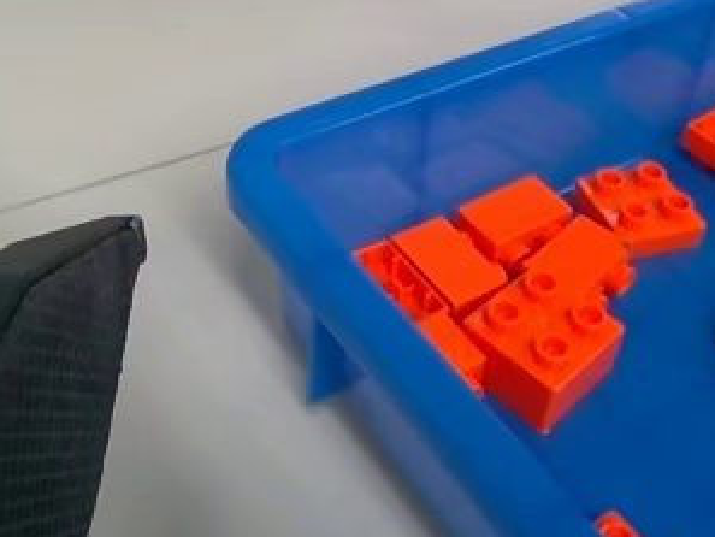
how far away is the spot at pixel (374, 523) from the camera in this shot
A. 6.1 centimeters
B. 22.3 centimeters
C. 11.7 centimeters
B.

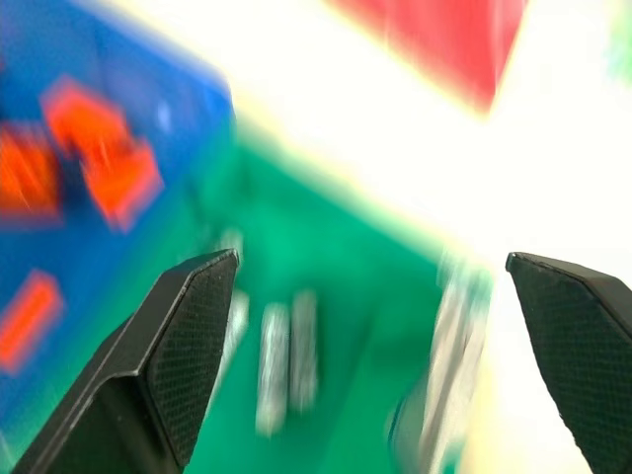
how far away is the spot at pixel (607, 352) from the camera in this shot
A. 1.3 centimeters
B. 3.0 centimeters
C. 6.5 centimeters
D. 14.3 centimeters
C.

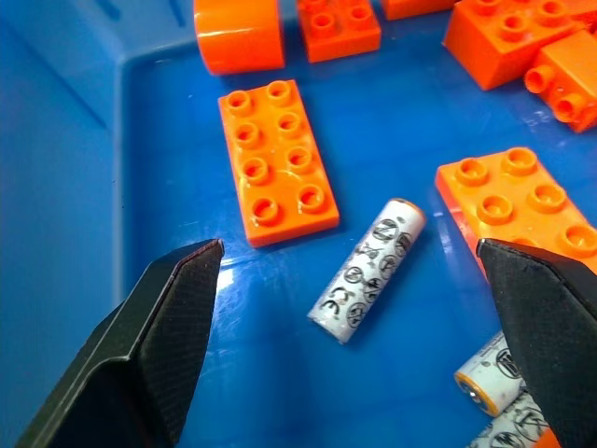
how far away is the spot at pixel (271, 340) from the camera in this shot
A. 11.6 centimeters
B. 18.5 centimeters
A.

